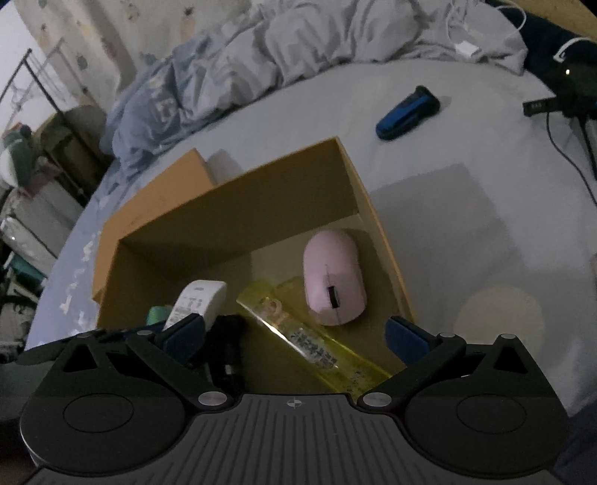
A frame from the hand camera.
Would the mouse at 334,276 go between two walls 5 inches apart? yes
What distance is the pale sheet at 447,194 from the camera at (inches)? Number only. 12.0
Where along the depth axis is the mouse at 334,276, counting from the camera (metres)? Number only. 0.266
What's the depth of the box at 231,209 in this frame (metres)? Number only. 0.297
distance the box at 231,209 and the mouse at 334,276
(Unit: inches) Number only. 5.1
